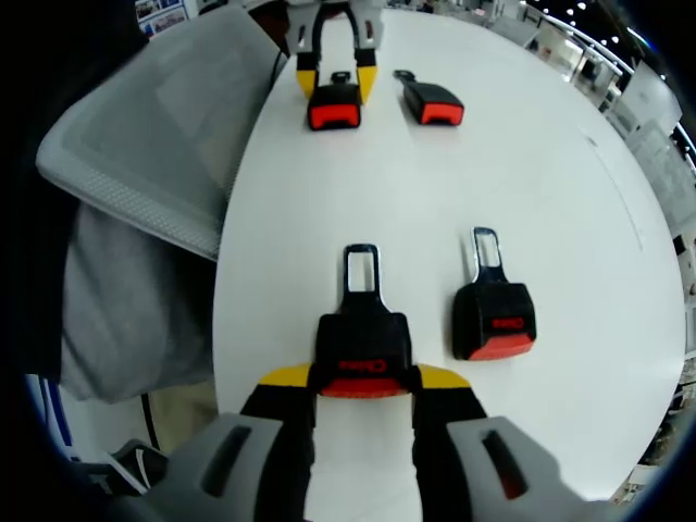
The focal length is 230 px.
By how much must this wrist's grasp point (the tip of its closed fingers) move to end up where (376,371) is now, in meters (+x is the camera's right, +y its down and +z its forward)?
(0.006, -0.010, -0.020)

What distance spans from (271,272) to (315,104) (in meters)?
0.155

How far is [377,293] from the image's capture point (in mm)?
136

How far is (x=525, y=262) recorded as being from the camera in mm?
145

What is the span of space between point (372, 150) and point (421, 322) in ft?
0.483

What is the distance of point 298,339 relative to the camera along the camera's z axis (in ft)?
0.441

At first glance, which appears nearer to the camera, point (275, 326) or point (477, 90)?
point (275, 326)

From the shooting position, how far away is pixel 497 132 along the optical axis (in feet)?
0.651

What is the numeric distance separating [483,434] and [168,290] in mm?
234

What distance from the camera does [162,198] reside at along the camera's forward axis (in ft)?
0.402

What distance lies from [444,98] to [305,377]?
0.254 m

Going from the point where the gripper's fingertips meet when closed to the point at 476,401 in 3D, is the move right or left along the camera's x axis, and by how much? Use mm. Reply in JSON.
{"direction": "right", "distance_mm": 41}

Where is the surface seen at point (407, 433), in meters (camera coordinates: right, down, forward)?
(0.032, 0.102, 0.112)

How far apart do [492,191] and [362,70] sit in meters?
0.174

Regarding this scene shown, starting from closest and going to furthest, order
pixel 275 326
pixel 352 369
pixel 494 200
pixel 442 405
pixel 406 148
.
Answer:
pixel 442 405 < pixel 352 369 < pixel 275 326 < pixel 494 200 < pixel 406 148

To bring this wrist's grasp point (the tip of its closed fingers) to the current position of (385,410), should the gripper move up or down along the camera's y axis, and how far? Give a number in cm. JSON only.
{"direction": "down", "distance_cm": 2.5}

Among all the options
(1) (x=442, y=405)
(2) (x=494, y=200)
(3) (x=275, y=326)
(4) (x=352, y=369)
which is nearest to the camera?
(1) (x=442, y=405)

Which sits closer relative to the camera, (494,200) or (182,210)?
(182,210)

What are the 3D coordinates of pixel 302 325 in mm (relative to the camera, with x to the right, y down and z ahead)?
(-33, 37, 138)

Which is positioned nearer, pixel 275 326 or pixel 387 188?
pixel 275 326

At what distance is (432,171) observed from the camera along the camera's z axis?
0.175 meters

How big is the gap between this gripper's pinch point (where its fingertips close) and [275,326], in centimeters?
6.1

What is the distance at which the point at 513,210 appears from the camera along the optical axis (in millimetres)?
161

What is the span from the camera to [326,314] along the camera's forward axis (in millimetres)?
126

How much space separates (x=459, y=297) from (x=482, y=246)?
0.164 ft

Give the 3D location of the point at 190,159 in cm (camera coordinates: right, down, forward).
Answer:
(-15.3, -10.0, 15.6)

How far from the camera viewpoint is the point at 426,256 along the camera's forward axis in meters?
0.150
